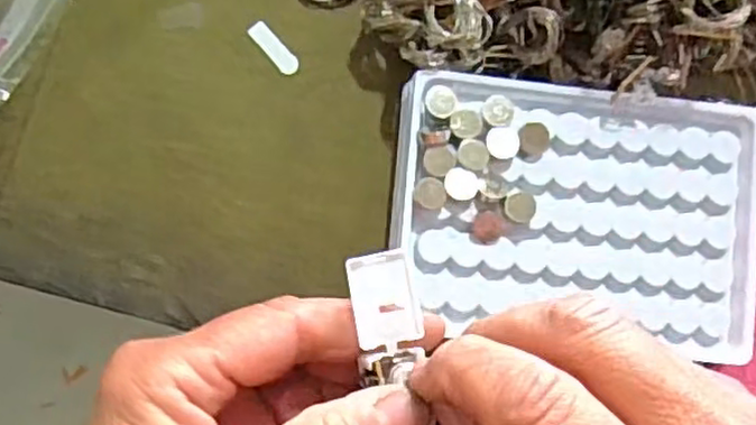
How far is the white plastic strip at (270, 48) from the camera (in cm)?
29.4
